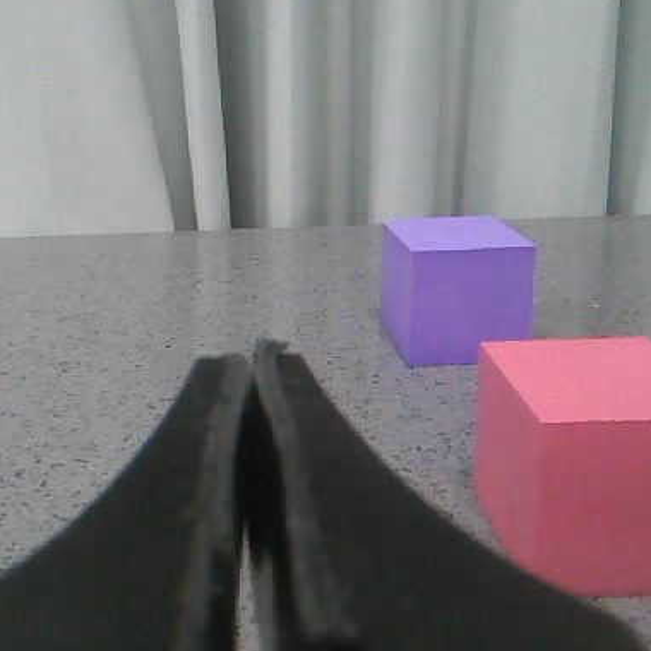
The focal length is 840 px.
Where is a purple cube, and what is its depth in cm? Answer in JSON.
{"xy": [456, 271], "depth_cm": 40.3}
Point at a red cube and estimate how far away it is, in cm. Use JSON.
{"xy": [609, 466], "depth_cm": 24.4}
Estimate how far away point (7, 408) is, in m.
0.382
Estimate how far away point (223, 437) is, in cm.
9.2
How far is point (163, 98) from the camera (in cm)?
66.9
